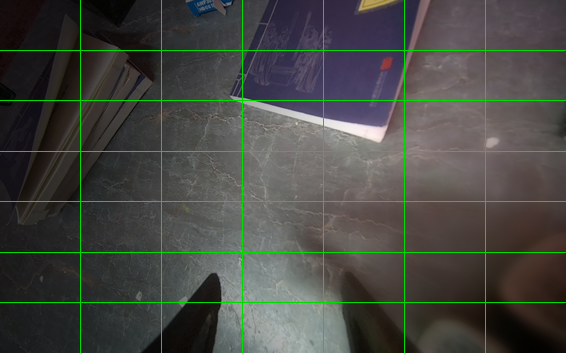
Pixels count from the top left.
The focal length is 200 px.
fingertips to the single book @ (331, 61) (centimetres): 14.5
